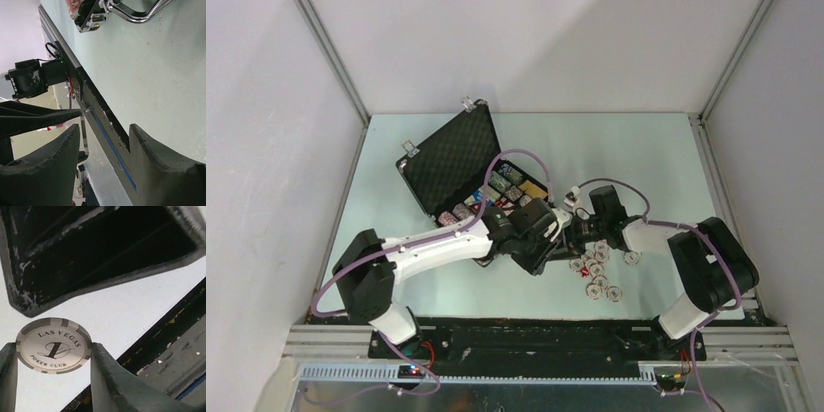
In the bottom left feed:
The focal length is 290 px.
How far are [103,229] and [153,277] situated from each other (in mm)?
164

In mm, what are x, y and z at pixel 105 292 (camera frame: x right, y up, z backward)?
(1, 14, -237)

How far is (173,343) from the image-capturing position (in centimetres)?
27.7

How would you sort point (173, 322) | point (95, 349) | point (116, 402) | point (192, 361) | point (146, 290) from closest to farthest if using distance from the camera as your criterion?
point (116, 402)
point (95, 349)
point (146, 290)
point (173, 322)
point (192, 361)

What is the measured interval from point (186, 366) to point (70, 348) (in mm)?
181

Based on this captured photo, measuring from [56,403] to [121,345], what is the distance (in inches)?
3.30

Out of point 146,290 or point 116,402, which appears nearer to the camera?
point 116,402

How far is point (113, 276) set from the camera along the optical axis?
0.093 metres

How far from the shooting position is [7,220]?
0.085m

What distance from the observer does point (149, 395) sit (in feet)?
0.263

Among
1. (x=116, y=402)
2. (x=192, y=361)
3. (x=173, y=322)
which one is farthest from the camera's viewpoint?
(x=192, y=361)

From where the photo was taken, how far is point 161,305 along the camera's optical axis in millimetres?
258

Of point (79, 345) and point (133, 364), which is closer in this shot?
point (79, 345)

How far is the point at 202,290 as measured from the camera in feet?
0.878

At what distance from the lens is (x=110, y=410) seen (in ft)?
0.226

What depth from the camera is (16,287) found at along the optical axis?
106 mm

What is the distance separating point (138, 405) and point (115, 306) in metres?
0.177

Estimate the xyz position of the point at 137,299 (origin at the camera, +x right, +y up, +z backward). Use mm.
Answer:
(28, 8, -249)

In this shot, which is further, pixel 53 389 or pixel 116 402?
pixel 53 389

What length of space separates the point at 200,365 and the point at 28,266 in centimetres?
24.2

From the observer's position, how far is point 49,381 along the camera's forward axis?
10.10 inches

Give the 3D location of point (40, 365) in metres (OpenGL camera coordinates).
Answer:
(-0.034, -0.030, -0.149)
